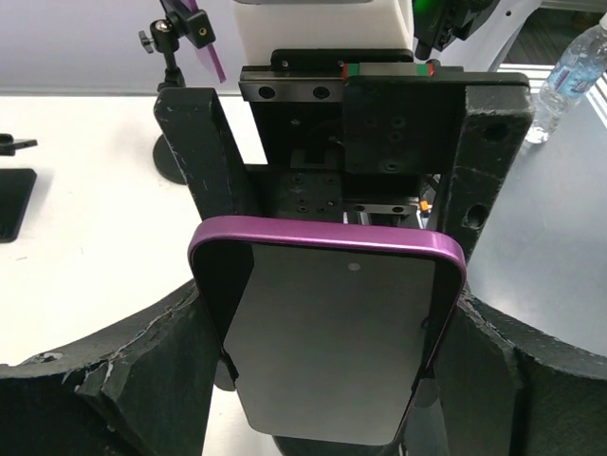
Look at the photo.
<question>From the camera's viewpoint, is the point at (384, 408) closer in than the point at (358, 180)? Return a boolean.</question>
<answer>true</answer>
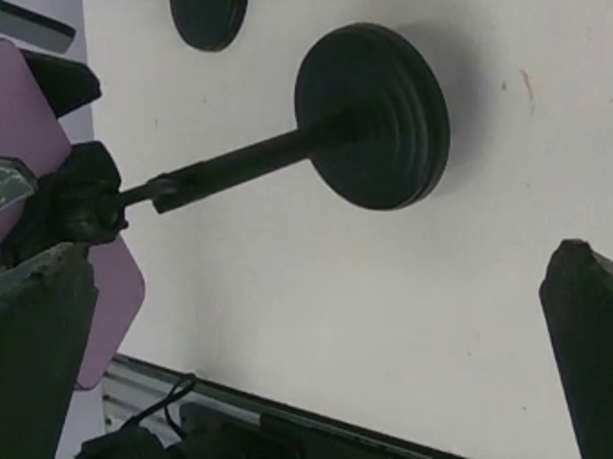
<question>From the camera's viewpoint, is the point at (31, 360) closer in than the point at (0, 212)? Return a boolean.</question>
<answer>true</answer>
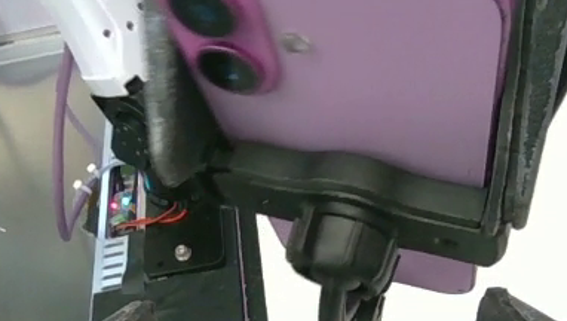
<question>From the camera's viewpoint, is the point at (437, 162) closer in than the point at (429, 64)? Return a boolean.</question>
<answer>false</answer>
